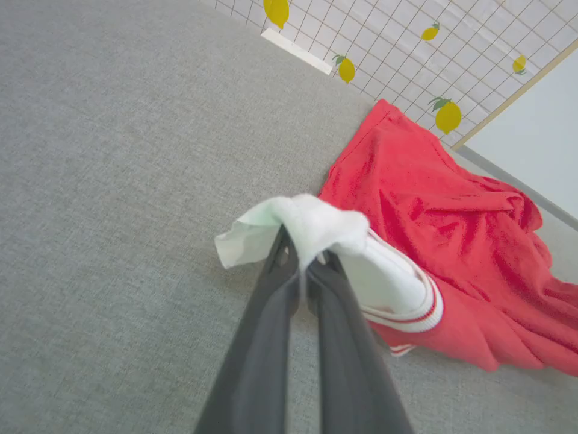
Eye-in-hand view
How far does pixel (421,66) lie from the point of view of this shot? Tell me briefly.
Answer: That's 77.5 cm.
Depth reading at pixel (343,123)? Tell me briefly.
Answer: 33.0 cm from the camera.
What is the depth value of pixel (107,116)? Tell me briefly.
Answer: Close to 21.8 cm.
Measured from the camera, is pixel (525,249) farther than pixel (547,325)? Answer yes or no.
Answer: yes
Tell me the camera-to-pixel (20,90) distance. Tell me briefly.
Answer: Roughly 20.3 cm from the viewpoint.
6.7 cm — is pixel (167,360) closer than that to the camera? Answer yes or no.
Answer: no
